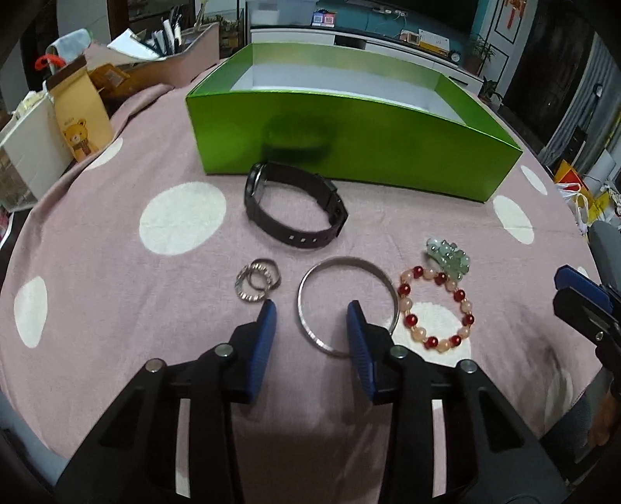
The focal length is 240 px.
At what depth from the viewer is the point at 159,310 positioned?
0.391 feet

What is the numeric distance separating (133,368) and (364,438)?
0.136 meters

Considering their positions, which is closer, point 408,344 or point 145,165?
point 408,344

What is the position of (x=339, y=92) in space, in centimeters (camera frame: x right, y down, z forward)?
(4.2, -21.9, 28.8)

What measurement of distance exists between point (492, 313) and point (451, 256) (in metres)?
0.057

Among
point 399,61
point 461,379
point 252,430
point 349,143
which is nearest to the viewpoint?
point 461,379

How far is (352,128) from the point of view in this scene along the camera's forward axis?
0.145 metres

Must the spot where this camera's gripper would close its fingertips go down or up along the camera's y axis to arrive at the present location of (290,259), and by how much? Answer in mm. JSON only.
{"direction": "up", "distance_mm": 27}

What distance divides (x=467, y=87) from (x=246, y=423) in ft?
8.313

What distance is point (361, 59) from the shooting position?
24.5 cm

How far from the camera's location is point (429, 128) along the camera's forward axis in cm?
13.7

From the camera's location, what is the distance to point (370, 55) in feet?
0.779

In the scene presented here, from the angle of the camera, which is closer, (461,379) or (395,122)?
(461,379)

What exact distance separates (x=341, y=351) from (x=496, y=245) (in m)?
0.173

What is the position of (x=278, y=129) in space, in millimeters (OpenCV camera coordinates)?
(-22, -79, 147)

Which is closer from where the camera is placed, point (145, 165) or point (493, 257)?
point (493, 257)

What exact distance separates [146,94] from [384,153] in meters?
0.362

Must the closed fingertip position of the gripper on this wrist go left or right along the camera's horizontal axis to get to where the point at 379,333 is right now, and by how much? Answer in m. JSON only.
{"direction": "right", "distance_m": 0.028}

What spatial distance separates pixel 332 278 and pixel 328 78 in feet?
0.940

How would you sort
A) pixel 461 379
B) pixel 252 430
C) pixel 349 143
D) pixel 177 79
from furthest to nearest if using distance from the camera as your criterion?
1. pixel 177 79
2. pixel 349 143
3. pixel 252 430
4. pixel 461 379

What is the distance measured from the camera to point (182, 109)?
0.249 m

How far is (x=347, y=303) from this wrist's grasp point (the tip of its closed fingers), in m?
0.022

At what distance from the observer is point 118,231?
0.472 ft

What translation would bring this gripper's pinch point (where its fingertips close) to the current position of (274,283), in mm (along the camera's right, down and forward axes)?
(-21, -13, 5)

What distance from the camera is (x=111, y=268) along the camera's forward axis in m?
0.128

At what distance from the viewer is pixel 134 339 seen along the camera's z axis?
10.7 cm

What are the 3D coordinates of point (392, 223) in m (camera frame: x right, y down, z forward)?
(0.061, -0.017, 0.170)
